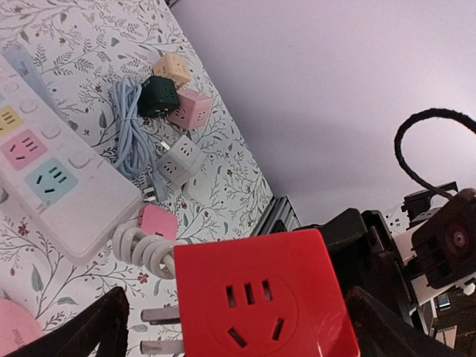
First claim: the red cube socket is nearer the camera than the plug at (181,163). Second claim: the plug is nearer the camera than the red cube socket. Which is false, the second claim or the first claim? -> the second claim
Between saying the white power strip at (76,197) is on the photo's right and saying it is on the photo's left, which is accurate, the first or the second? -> the second
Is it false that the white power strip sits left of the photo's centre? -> no
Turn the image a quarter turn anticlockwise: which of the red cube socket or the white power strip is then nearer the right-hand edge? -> the red cube socket
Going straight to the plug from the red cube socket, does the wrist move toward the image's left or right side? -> left
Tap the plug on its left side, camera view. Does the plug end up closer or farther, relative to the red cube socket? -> closer
